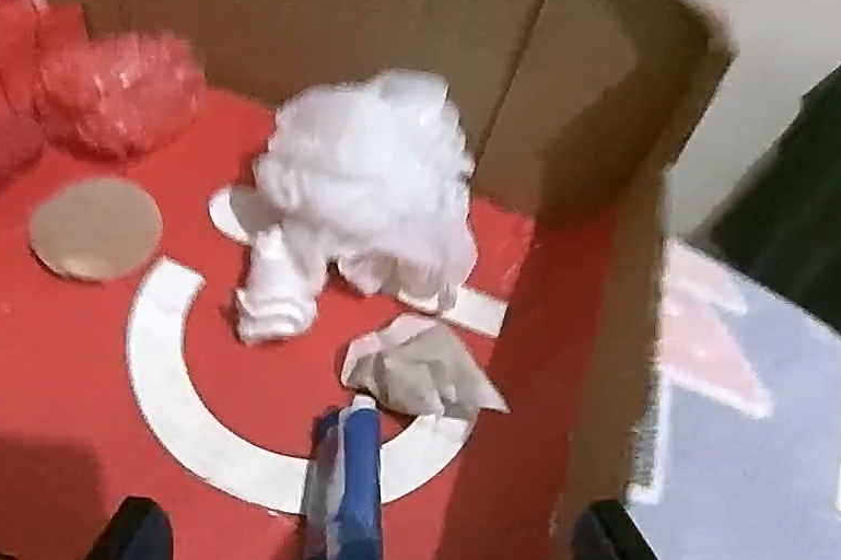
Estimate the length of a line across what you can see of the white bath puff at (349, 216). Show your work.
Real span ≈ 8.5 cm
Edges: (324, 85), (364, 293)
Span in pixels = sqrt((364 - 324)^2 + (293 - 85)^2) = 212 px
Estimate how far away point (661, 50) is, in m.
0.242
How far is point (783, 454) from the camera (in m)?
0.276
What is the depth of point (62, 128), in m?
0.273
